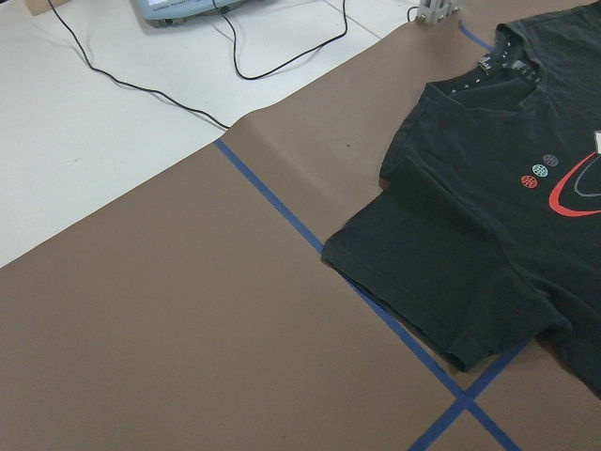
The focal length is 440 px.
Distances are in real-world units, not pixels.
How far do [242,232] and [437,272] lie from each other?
21.0cm

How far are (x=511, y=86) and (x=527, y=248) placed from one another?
240mm

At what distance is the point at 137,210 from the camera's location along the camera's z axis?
1.639ft

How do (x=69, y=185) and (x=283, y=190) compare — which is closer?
(x=283, y=190)

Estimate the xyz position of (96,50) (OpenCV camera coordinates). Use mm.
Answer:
(-381, -330, 810)

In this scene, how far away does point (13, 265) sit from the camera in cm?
46.9

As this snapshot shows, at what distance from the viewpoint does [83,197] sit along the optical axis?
0.639m

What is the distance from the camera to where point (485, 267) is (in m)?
0.445

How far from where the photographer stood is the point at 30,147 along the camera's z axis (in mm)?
692

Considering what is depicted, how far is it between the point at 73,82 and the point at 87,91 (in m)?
0.040

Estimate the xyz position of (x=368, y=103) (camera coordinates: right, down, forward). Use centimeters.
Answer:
(8.9, -16.4, 57.6)

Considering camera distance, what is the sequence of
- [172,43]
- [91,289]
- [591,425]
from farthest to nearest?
1. [172,43]
2. [91,289]
3. [591,425]

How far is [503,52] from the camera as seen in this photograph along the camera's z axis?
611mm

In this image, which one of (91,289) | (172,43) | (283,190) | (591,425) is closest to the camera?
(591,425)

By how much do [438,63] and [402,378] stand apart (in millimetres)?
436

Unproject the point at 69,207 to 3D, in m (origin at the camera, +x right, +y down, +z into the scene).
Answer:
(-0.334, -0.030, 0.631)

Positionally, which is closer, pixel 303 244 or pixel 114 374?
pixel 114 374

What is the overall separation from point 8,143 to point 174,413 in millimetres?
558

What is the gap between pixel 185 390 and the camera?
0.400m

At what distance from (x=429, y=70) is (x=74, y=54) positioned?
0.638 metres

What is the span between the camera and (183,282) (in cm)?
45.4

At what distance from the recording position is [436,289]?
1.432 feet

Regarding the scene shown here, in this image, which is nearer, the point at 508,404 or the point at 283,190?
the point at 508,404
